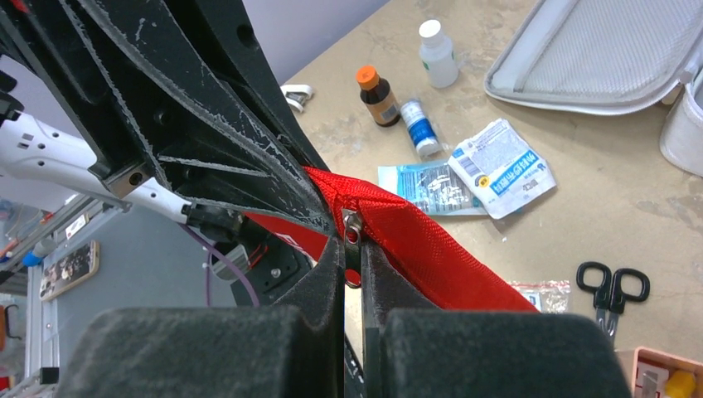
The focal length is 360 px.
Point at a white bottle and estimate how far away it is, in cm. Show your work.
Position in the image: (438, 46)
Opposite edges: (421, 57), (453, 50)
Span in the image = √((453 - 421)² + (57 - 50)²) = 33 px
Actual span ≈ 4.4 cm
Depth = focal length × actual span / span in the image = 360 × 4.4 / 33 = 48.0 cm
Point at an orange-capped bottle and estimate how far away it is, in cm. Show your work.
Position in the image: (376, 94)
Opposite edges: (365, 102), (390, 89)
Span in the image = √((390 - 365)² + (102 - 89)²) = 28 px
Actual span ≈ 3.9 cm
Depth = focal length × actual span / span in the image = 360 × 3.9 / 28 = 50.1 cm
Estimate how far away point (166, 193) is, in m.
0.42
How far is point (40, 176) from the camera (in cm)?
37.7
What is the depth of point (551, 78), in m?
0.43
